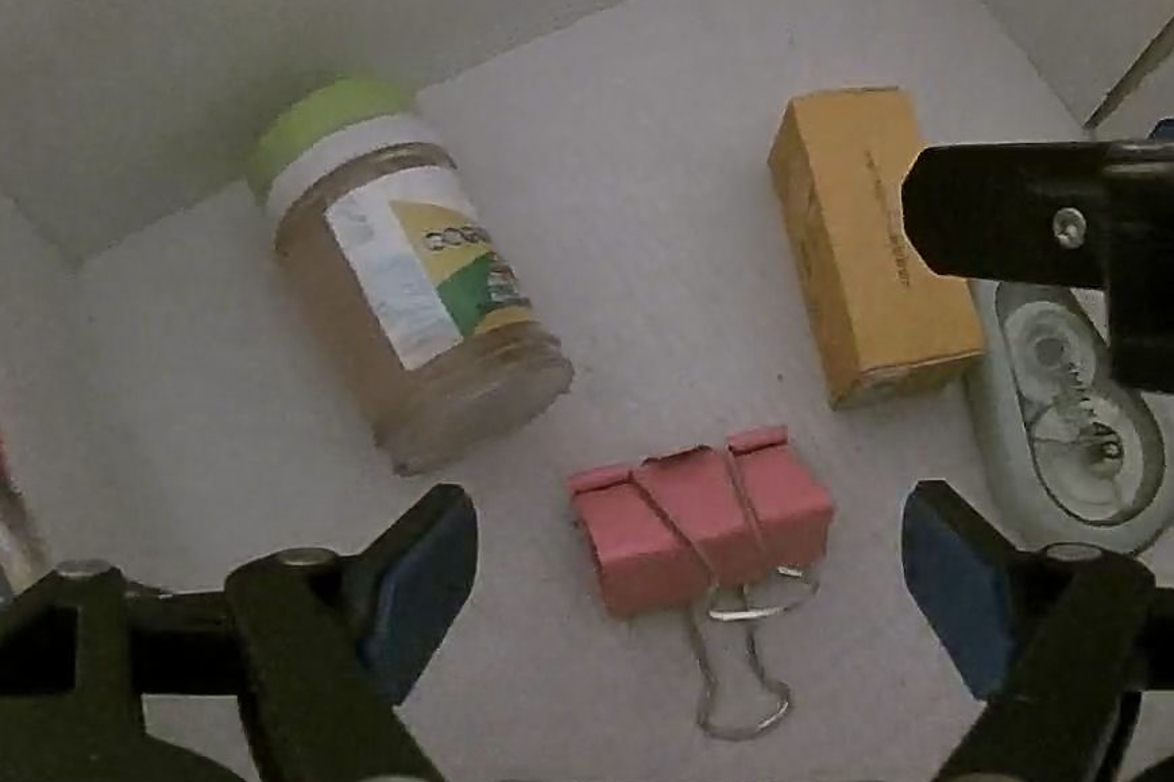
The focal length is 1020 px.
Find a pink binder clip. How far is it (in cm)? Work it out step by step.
Position in the image: (690, 523)
Edge pixels: (592, 551), (828, 493)
Apparent size = √((828 - 592)² + (551 - 493)²) = 243 px
Real size ≈ 5.1 cm
Depth = focal length × real size / apparent size = 1020 × 5.1 / 243 = 21.4 cm
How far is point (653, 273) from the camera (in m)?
0.254
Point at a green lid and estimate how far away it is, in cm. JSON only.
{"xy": [360, 97], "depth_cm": 21.4}
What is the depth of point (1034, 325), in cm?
24.4
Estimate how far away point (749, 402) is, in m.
0.244
